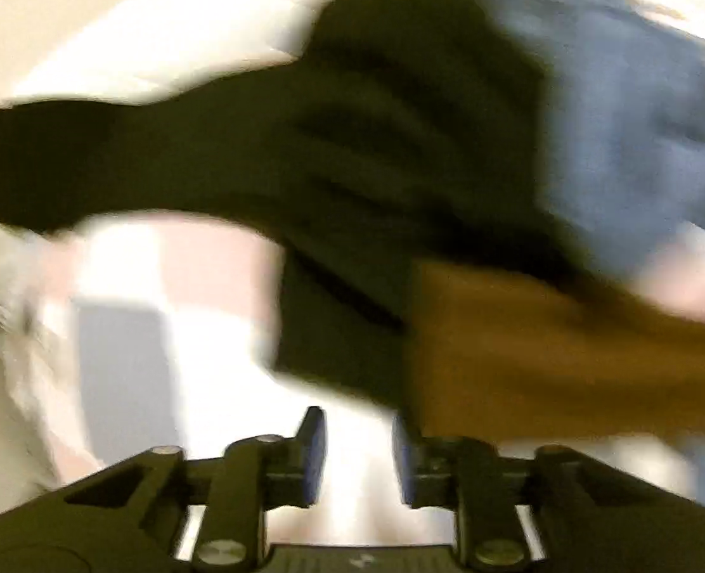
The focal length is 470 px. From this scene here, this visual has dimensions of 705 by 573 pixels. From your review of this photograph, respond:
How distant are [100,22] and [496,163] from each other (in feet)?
1.98

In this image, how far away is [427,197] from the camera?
0.782 feet

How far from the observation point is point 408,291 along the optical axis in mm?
237

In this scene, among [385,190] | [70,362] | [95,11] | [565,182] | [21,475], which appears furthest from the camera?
[95,11]

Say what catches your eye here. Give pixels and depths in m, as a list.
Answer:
- quilt (131,343): 0.297 m
- blue garment (626,108): 0.190 m
- brown sleeve (626,368): 0.207 m
- crumpled black garment (245,153): 0.326 m

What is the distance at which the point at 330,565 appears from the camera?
0.189 ft

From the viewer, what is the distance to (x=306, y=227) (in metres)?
0.28

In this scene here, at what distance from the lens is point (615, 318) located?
0.717 ft

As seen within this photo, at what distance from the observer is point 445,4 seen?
0.795 ft

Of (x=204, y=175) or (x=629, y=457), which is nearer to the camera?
(x=629, y=457)

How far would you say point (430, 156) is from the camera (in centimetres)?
23.9

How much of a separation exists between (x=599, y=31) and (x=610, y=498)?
238mm

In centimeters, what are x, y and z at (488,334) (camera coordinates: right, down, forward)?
(6.6, 2.3, 22.1)

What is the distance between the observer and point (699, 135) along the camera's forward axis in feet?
0.76

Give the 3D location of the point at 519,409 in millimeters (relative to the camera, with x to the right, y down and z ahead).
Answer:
(84, 61, 220)

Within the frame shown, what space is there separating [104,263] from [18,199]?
7.52 inches

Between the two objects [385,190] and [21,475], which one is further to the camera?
[21,475]

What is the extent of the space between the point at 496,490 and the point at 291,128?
291mm
